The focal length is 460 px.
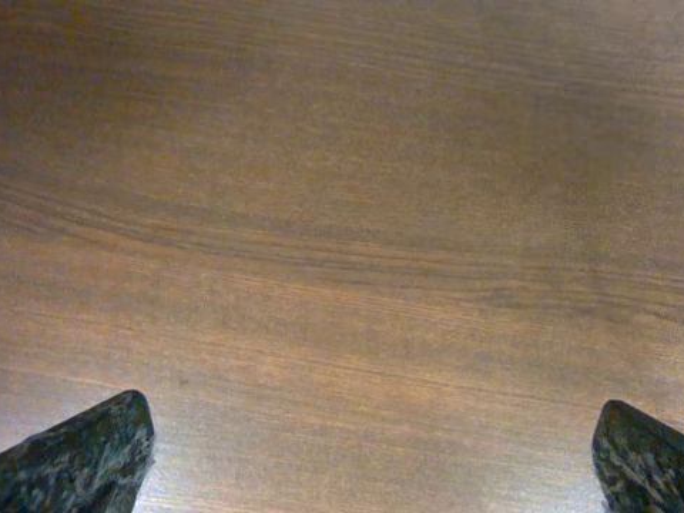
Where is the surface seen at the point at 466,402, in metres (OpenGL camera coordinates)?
(0.090, -0.105, -0.325)

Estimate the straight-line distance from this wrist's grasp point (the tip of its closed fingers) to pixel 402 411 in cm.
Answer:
25.0

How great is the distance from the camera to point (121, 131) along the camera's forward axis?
15.31 inches

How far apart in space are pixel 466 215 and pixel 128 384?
281mm

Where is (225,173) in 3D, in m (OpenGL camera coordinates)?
(-0.090, 0.066, -0.373)

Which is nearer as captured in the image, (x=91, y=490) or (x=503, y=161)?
(x=91, y=490)

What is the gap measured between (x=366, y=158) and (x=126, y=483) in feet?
1.000

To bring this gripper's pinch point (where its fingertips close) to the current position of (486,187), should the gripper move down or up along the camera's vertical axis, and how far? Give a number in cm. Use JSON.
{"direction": "up", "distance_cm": 8.7}

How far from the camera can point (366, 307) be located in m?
0.344

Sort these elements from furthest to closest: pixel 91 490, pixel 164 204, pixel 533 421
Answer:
pixel 164 204
pixel 533 421
pixel 91 490

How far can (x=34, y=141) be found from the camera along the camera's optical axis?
0.395 m

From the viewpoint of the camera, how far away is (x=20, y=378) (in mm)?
364

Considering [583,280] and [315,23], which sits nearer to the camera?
[583,280]

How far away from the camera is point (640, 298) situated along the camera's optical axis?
32.2 centimetres

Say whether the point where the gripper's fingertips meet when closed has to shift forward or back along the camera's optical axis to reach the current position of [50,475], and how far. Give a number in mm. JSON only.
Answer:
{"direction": "back", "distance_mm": 26}

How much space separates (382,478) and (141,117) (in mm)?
336

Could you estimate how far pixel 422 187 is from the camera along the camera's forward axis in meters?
0.354

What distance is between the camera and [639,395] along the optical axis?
312mm

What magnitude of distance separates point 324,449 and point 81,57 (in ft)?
1.223

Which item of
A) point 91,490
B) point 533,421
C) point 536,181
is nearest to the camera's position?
point 91,490

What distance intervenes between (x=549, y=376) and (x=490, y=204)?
0.440 ft

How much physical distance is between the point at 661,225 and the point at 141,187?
1.324 ft

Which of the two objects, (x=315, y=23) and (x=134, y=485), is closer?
(x=134, y=485)

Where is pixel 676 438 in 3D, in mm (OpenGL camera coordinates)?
(55, -30, -71)

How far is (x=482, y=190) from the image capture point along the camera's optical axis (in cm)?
34.8

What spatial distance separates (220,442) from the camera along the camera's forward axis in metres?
0.341

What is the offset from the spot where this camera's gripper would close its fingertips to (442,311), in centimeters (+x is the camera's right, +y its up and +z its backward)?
(6.7, -0.7, -24.3)
